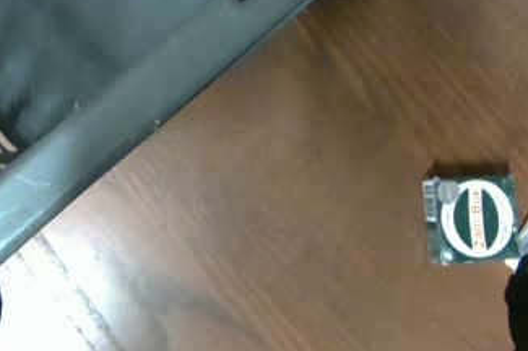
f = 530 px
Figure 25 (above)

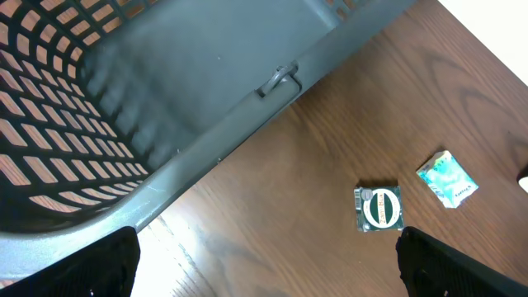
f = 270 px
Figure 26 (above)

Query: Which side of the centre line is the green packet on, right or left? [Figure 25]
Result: Right
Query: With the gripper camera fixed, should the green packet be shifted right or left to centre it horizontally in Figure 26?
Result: Left
